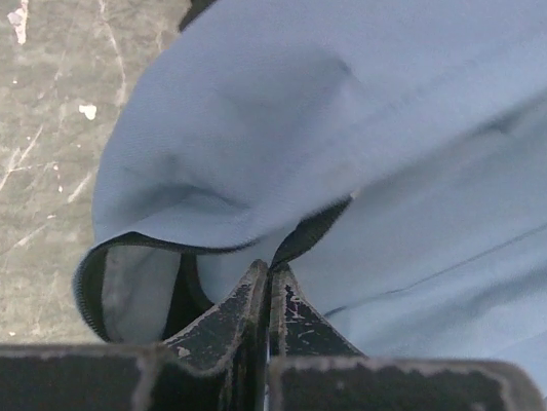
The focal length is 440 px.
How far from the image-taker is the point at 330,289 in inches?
9.74

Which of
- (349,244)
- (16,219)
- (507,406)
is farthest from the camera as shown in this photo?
(16,219)

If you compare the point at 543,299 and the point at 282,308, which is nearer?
the point at 282,308

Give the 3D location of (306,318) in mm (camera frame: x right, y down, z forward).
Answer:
(7, 24, 93)

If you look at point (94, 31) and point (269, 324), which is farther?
point (94, 31)

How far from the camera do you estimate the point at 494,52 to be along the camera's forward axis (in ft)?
0.42

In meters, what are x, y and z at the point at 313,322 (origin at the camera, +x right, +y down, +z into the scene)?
(0.008, 0.024, 0.092)

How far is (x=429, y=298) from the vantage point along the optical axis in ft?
0.85

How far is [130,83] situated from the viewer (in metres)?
0.35

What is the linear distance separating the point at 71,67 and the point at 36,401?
0.36 m

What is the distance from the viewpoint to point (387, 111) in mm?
130

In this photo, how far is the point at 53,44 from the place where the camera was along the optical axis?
338 millimetres

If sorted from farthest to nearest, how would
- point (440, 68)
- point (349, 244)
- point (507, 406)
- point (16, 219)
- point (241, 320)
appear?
point (16, 219) > point (349, 244) > point (440, 68) > point (241, 320) > point (507, 406)

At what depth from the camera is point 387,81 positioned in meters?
0.13

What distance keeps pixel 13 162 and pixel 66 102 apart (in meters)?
0.06

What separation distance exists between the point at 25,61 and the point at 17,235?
0.418ft

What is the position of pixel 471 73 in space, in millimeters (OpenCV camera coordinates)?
(58, -39, 128)

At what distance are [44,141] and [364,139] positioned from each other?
278mm

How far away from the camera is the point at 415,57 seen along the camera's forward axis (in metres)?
0.13

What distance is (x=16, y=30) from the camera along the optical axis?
1.087 ft

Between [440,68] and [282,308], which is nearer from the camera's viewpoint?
[282,308]

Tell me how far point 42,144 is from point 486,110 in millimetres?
306
